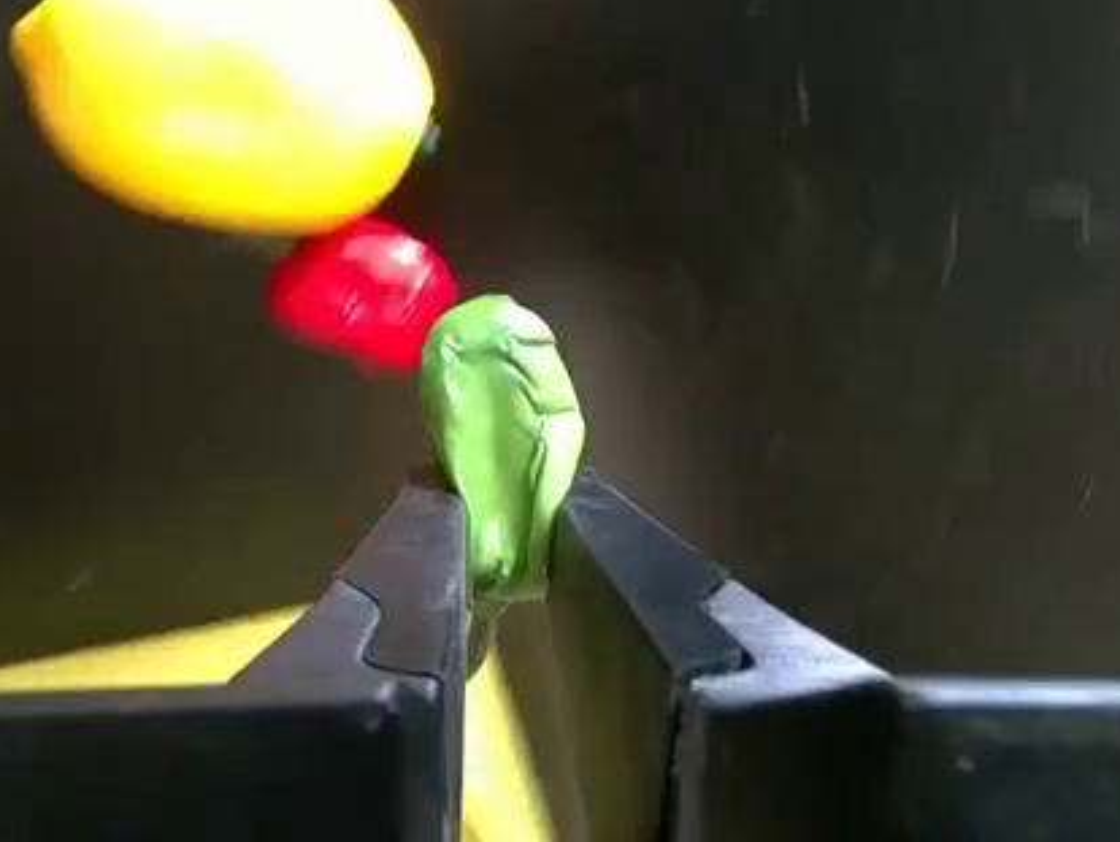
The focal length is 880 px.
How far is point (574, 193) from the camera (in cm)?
17.9
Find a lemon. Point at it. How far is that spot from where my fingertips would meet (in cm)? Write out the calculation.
Where the fingertips would meet: pixel (523, 508), depth ≈ 10.9 cm
Lemon: pixel (223, 69), depth ≈ 13.6 cm
Ahead = object depth - fingertip depth = 13.6 - 10.9 = 2.7 cm
Right of the fingertips ≈ -4.4 cm
Down from the fingertips ≈ -6.3 cm
Straight-line distance = √(ahead² + right² + down²) = √(2.7² + (-4.4)² + (-6.3)²) = 8.1 cm
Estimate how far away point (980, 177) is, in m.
0.171
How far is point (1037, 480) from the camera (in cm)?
18.8
